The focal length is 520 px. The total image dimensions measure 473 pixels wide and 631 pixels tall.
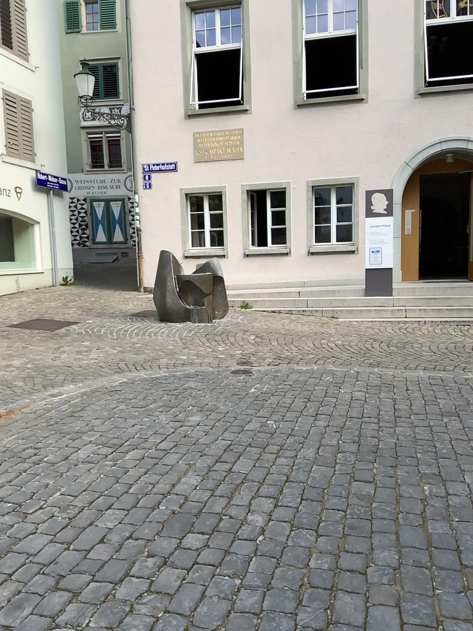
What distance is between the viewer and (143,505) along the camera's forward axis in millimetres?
2777

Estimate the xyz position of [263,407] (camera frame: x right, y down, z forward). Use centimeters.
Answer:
(23, 80, 453)

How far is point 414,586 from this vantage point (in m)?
2.10

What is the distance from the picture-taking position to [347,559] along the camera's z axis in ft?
7.44

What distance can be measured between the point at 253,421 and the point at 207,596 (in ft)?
6.94

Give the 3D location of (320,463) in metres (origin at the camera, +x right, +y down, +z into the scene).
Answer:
(0.52, 0.93, 3.27)

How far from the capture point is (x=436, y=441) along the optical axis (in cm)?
360

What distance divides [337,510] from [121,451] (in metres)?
1.54

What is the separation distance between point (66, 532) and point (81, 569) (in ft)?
1.09

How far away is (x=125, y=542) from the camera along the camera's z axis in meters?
2.43

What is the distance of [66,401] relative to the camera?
4.65m

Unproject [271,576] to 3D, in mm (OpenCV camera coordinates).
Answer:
(138, 1086, 2164)

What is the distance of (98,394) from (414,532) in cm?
323

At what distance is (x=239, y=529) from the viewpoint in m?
2.51

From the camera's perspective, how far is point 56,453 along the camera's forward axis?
3.48 metres

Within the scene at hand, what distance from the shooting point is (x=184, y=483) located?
3.03 metres
